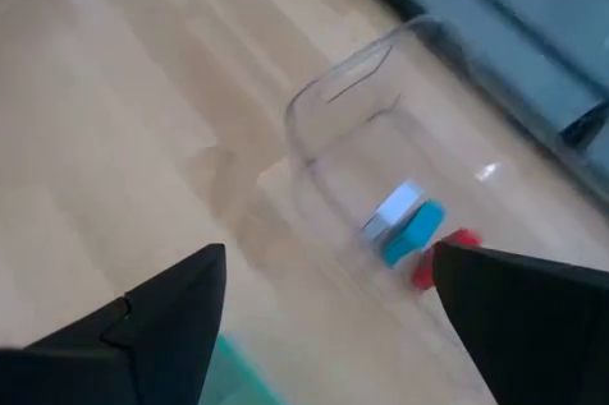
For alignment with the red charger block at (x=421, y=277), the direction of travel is right.
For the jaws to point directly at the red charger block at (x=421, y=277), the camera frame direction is down.
